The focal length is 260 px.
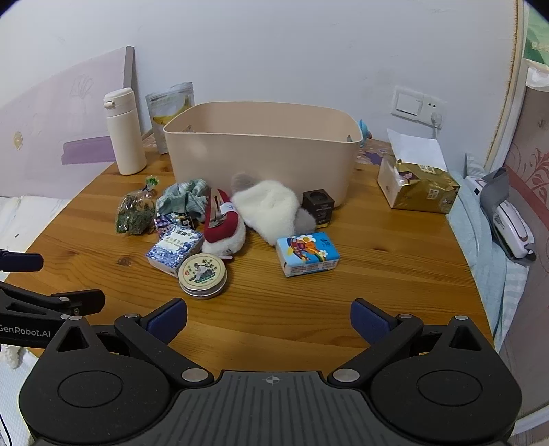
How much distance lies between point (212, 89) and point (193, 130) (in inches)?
11.93

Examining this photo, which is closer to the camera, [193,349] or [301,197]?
[193,349]

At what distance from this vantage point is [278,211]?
31.9cm

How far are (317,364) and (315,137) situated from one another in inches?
16.70

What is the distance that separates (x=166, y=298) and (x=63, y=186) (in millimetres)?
970

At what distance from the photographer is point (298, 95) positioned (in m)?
0.632

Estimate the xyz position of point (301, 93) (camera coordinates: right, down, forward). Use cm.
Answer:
(8.0, -41.0, 62.6)

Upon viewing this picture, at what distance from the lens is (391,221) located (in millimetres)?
383

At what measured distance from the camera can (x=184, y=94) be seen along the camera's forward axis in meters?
0.505

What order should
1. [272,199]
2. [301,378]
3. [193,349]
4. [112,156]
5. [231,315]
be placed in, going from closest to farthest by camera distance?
1. [301,378]
2. [193,349]
3. [231,315]
4. [272,199]
5. [112,156]

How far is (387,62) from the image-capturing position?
51.7 cm

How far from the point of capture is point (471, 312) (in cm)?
25.3

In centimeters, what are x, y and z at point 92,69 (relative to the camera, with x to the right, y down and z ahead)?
(-59.8, -57.0, 54.1)

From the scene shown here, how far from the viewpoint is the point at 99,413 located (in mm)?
36

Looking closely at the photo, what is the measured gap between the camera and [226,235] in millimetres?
290

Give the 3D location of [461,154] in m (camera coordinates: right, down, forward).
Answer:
(0.617, -0.284, 0.637)

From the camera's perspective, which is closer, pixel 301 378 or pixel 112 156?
pixel 301 378

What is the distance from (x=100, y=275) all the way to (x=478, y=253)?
2.108ft

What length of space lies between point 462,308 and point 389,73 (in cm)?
61.7

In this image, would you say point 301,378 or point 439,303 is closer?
point 301,378

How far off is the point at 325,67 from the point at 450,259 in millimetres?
566

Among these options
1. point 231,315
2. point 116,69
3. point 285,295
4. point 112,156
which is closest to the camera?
point 231,315

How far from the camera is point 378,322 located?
101mm
